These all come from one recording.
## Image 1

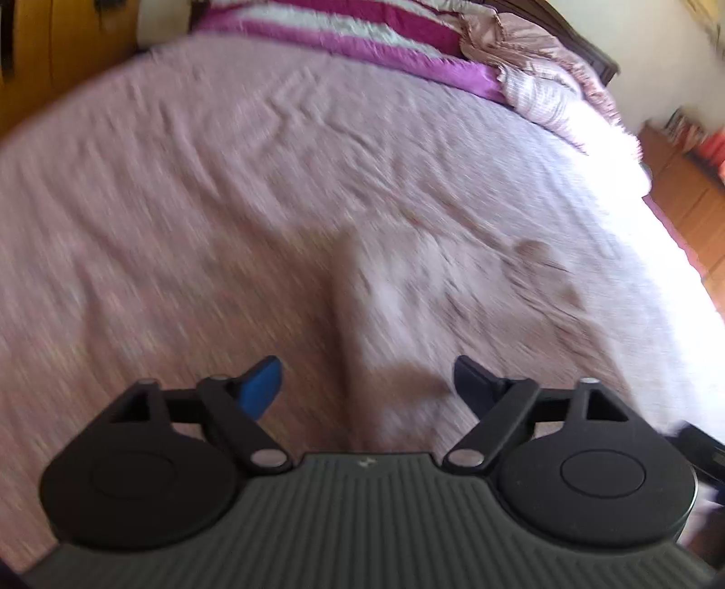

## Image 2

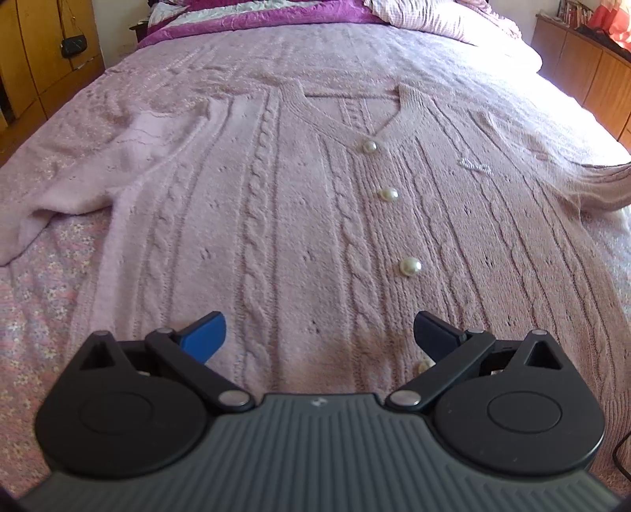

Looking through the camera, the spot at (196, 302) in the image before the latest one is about 19.8cm away.
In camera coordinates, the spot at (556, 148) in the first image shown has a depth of 86.0cm.
